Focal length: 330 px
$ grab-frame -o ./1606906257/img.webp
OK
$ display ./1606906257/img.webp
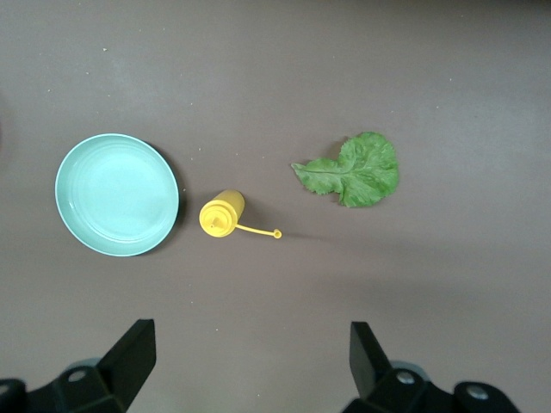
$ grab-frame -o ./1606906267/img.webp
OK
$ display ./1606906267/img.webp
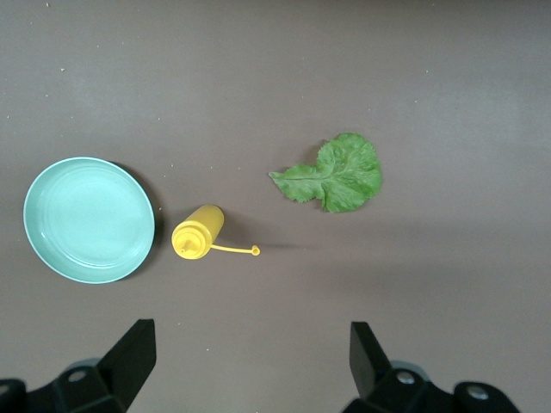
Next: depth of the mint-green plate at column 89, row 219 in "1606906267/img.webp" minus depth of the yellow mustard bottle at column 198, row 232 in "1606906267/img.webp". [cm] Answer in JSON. {"value_cm": 13.7}
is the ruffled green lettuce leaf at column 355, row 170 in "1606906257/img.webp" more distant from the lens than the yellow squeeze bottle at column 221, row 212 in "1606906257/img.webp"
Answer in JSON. {"value": true}
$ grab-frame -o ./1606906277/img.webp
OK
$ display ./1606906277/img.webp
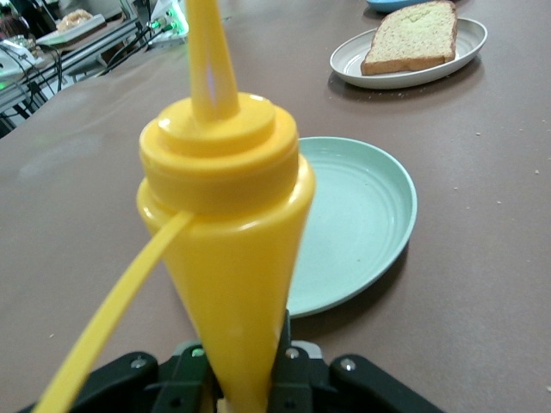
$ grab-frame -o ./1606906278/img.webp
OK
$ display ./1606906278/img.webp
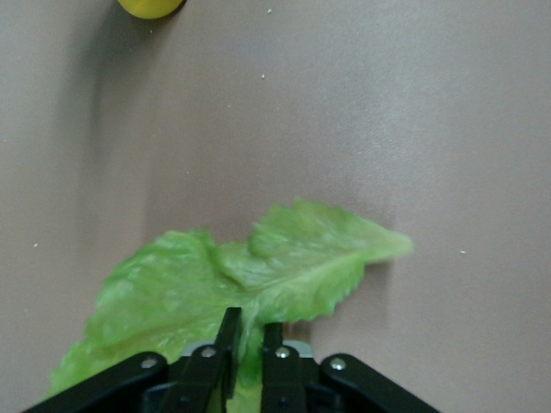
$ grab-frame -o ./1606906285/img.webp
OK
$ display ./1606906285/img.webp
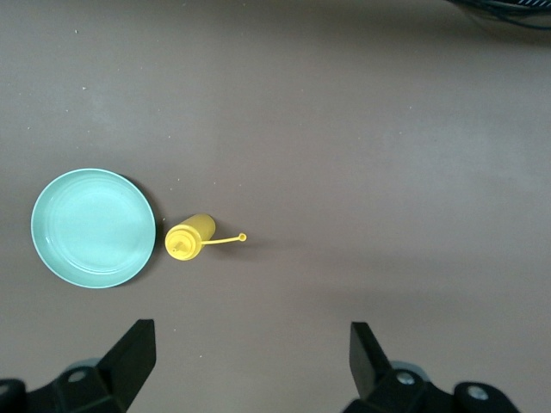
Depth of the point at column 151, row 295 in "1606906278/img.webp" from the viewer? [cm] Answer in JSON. {"value_cm": 16.0}
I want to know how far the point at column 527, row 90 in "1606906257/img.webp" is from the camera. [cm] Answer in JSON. {"value_cm": 51.8}
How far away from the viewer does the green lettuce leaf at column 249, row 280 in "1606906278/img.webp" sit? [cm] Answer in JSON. {"value_cm": 15.8}
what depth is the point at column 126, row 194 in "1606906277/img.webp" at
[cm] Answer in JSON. {"value_cm": 40.3}
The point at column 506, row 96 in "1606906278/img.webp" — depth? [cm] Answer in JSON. {"value_cm": 17.3}
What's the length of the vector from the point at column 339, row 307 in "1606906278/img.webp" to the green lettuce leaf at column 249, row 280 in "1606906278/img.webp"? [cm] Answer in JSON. {"value_cm": 4.8}
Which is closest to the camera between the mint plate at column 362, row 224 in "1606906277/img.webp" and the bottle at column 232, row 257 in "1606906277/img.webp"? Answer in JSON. {"value": "bottle"}
